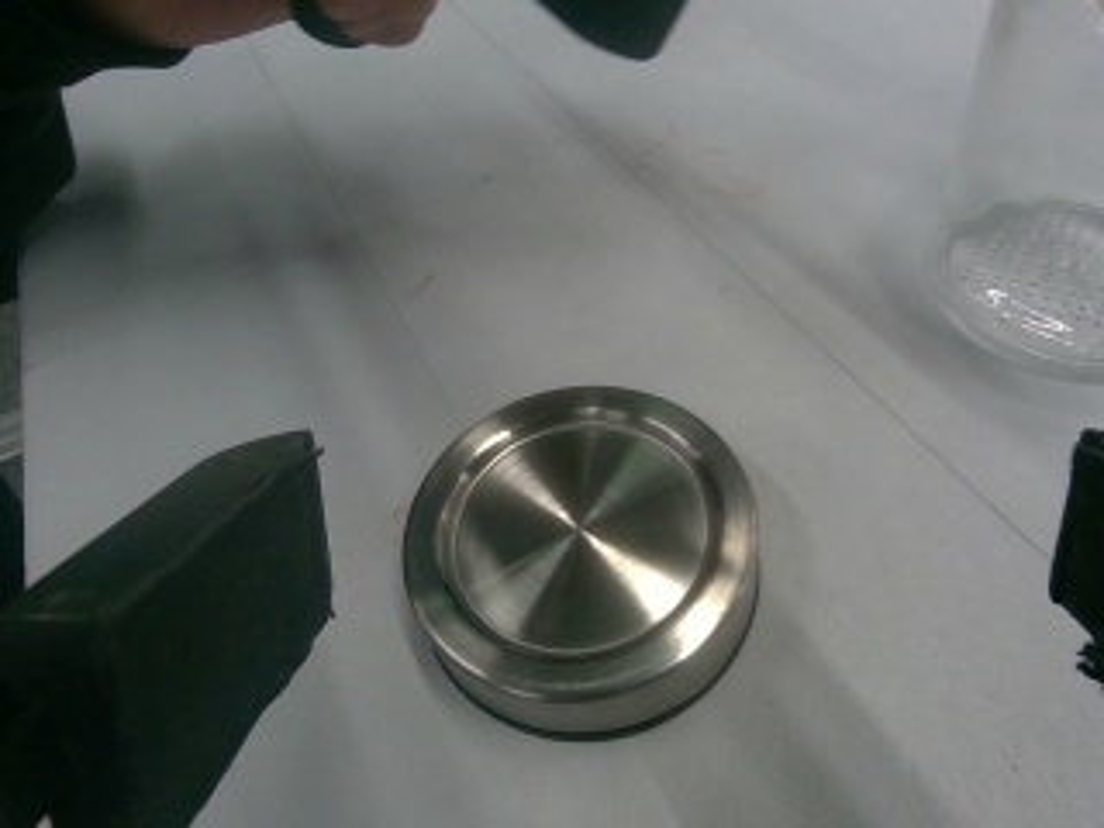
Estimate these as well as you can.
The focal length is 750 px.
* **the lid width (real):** 69 mm
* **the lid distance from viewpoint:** 146 mm
